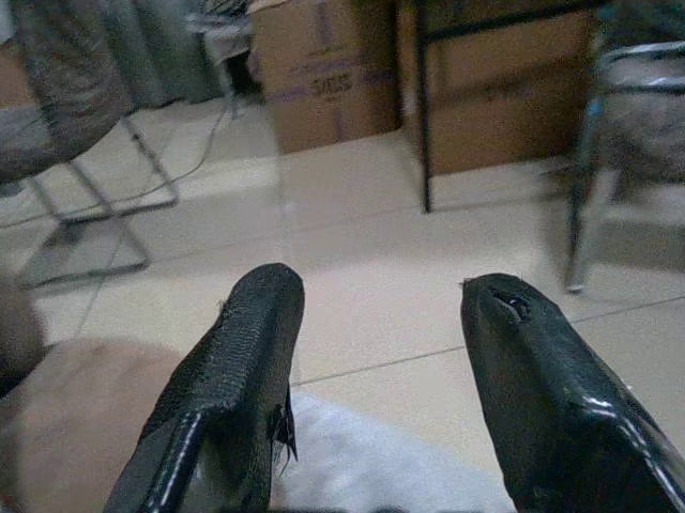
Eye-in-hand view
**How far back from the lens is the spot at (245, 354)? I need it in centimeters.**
6.4 cm

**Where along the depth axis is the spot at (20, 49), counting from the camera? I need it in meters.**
0.925 m

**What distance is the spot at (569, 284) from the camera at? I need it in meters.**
0.941 m

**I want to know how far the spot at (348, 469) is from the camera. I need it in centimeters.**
39.8 cm

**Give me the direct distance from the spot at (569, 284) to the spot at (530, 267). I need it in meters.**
0.104 m

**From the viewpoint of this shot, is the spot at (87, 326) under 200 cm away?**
Yes

